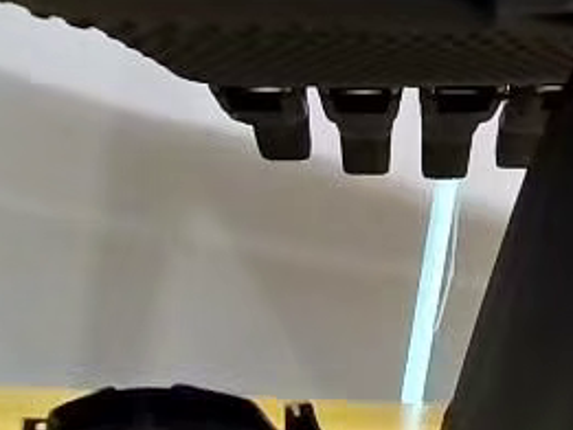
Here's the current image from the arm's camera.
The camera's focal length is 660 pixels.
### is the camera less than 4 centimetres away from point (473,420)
no

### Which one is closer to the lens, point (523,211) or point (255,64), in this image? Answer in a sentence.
Point (523,211) and point (255,64) differ in depth, and the closer of them is point (523,211).

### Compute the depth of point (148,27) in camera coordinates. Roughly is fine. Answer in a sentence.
Point (148,27) is at a depth of 8 centimetres.

